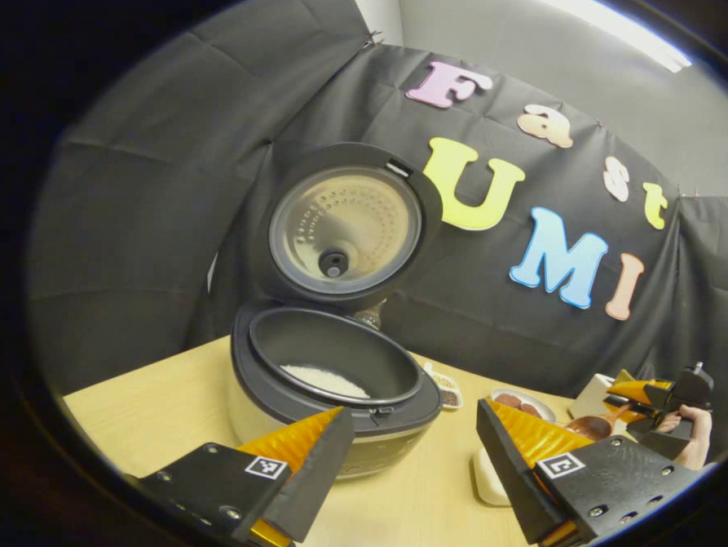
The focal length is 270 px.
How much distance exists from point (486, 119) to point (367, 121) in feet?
1.534

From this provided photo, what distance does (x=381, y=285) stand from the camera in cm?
44.0

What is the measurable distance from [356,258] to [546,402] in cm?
83.3

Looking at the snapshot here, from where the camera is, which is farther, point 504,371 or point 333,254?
point 504,371

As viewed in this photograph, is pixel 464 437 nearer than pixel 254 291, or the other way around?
pixel 464 437

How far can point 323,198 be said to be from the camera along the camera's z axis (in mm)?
328

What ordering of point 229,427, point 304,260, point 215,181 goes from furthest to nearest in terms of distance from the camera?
point 215,181, point 304,260, point 229,427

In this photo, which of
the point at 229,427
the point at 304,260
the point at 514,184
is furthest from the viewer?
the point at 514,184

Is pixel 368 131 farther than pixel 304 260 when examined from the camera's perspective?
Yes

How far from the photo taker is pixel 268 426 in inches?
6.59

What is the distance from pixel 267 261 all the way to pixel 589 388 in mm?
930

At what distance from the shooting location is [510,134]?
76.5 cm

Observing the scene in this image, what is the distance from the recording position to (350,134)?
82.1cm

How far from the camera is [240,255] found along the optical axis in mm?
839

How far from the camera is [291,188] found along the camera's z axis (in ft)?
0.953

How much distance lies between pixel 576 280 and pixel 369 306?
842 mm

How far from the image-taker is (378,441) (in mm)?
194

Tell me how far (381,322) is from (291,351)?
54.0 centimetres

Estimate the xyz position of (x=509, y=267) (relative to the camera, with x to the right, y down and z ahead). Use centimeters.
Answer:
(49.9, -2.7, 79.8)

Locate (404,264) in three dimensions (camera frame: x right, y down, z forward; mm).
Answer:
(67, -16, 430)

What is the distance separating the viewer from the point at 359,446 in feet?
0.614

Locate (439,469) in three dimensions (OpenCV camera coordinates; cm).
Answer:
(10.0, 35.3, 28.9)

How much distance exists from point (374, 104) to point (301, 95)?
0.292 meters
